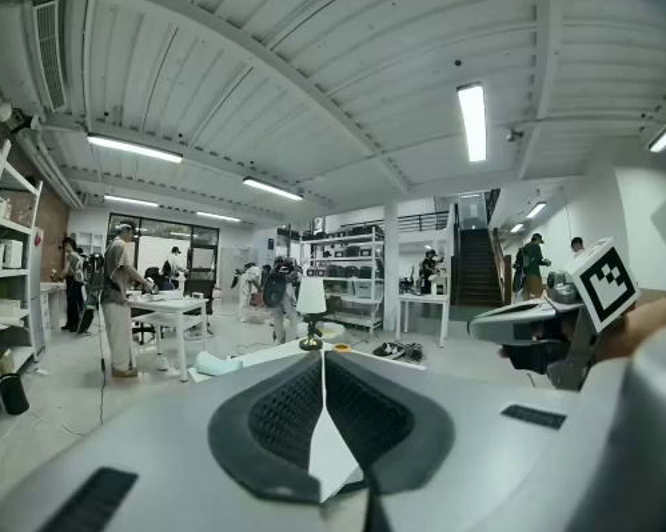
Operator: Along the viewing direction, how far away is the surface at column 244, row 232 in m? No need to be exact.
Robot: 5.5
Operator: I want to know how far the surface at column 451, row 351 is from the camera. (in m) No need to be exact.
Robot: 2.6
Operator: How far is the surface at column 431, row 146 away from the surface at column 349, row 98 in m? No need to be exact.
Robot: 1.4
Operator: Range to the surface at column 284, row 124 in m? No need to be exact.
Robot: 2.0
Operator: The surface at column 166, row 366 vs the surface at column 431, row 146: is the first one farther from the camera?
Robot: no
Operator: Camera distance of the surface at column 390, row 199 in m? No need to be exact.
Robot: 3.9
